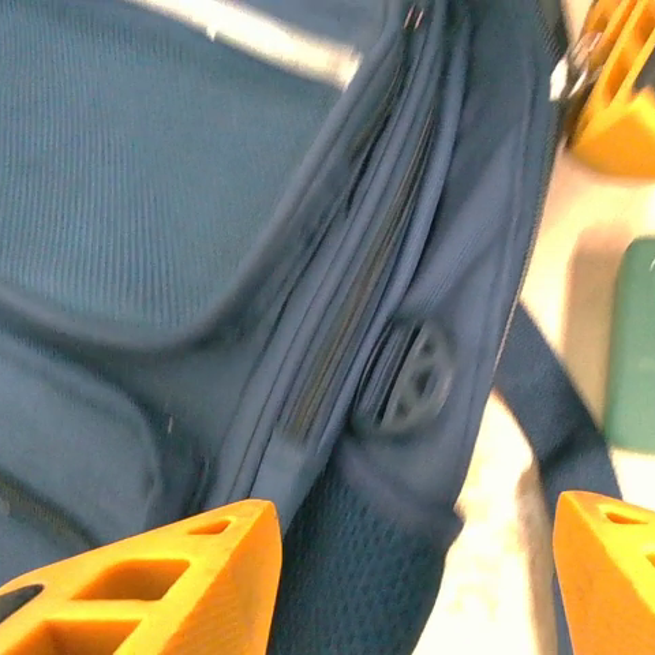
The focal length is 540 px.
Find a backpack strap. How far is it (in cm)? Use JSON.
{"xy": [532, 382], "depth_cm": 17.8}
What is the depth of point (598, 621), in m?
0.074
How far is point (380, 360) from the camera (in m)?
0.151
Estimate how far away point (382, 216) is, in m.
0.153
